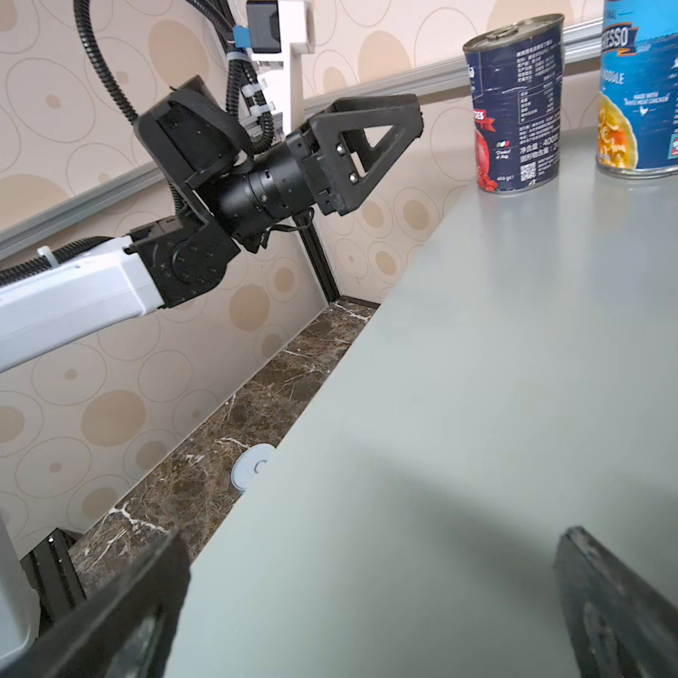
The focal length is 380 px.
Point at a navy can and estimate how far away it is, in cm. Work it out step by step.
Location: (516, 57)
Opposite edges: (474, 109), (560, 100)
Span in pixels = √((560 - 474)² + (109 - 100)²) = 86 px
Actual span ≈ 6.5 cm
Distance from the camera = focal length × actual span / span in pixels = 380 × 6.5 / 86 = 28.7 cm
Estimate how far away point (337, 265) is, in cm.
98.7
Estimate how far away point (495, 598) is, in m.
0.120
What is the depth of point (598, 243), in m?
0.245
